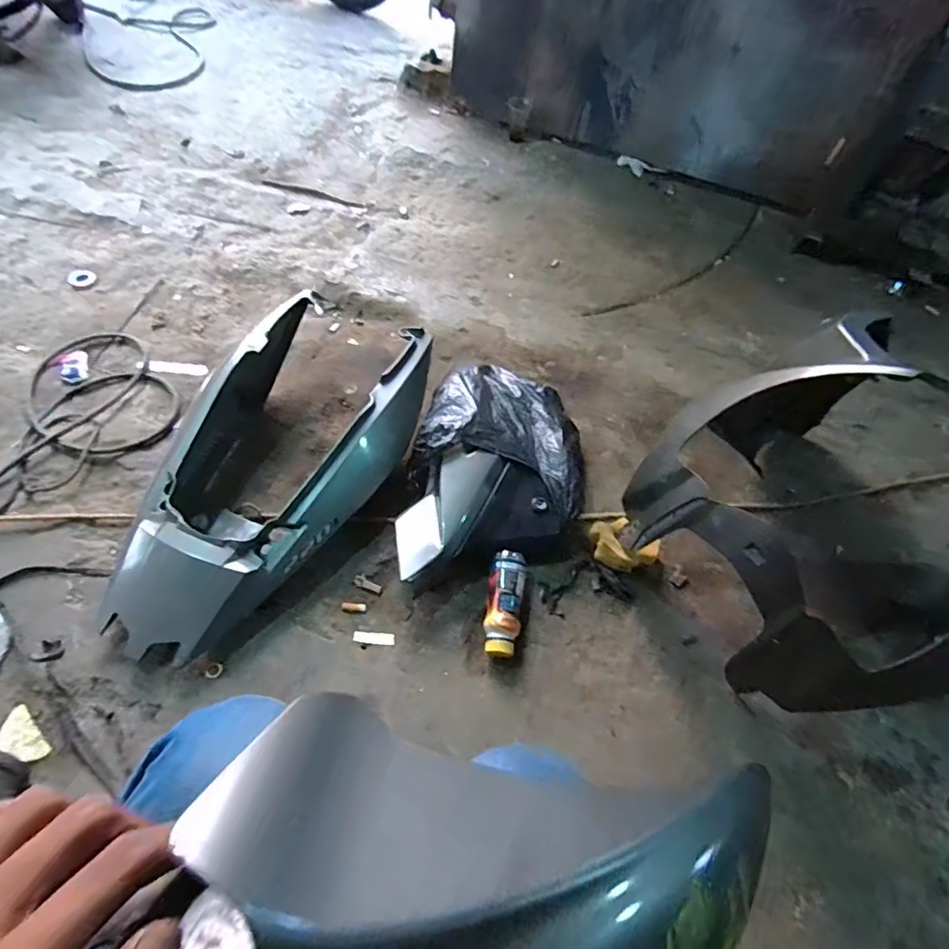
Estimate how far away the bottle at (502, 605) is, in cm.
73.1
